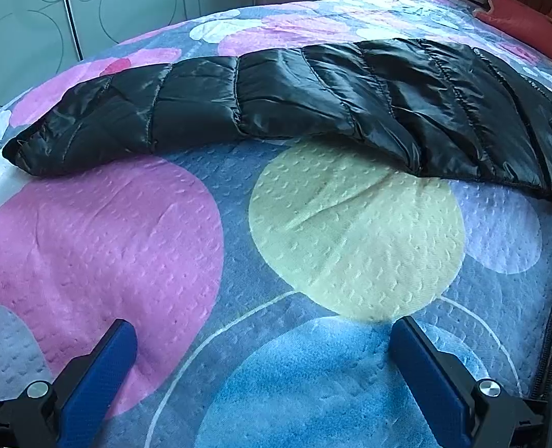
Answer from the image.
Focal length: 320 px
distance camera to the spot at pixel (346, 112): 16.7 centimeters.
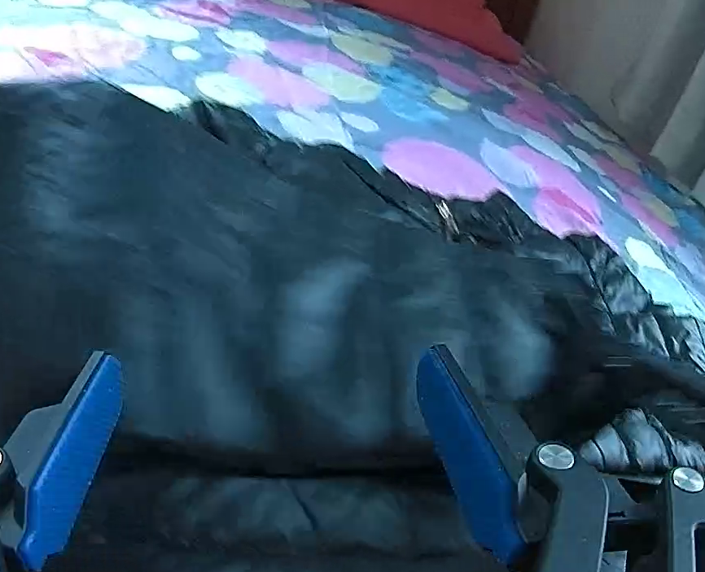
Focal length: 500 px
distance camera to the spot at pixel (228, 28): 61.5 centimeters.
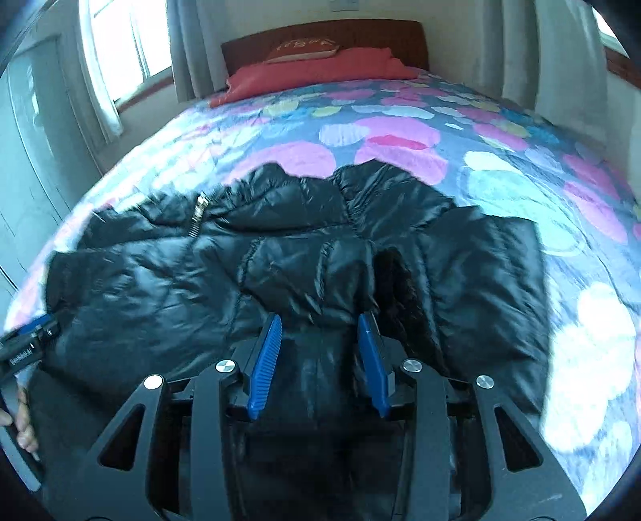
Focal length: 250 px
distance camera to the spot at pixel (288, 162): 30.5 centimeters.
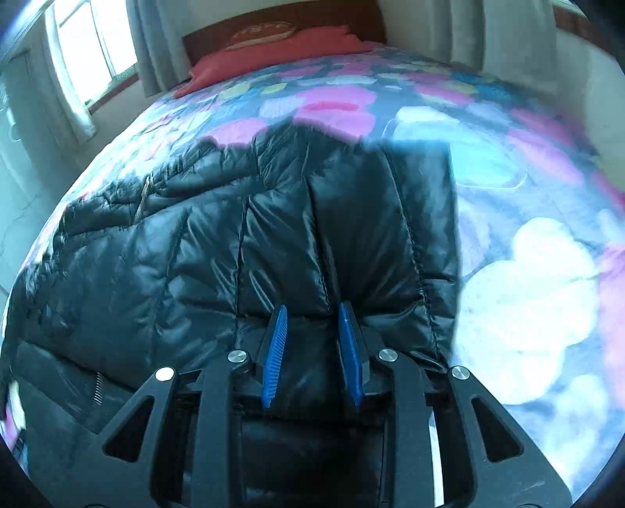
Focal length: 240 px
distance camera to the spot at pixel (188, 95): 81.2 centimeters.
